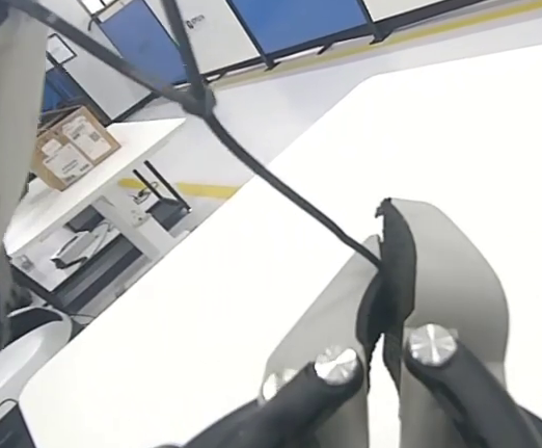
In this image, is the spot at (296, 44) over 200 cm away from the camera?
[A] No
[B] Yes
B
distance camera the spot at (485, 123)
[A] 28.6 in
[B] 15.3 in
B
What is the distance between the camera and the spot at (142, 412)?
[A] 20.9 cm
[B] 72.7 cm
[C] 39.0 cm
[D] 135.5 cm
C
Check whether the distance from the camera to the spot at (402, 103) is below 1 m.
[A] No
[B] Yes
B
